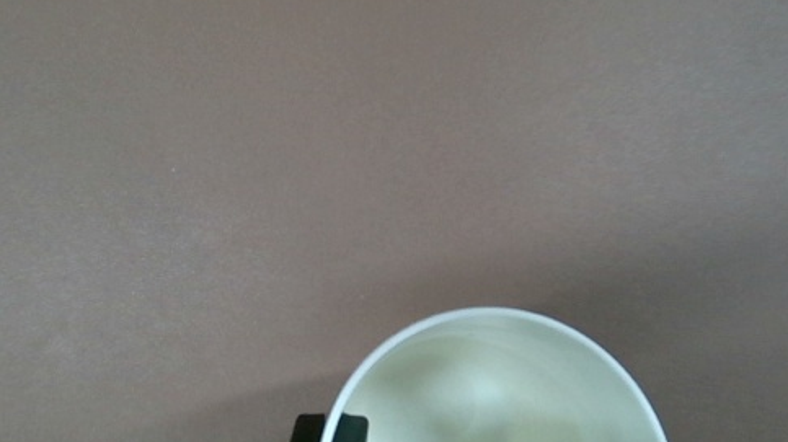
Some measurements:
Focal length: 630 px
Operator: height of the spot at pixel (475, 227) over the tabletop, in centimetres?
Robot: 0.0 centimetres
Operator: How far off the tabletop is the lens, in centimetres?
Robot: 25.1 centimetres
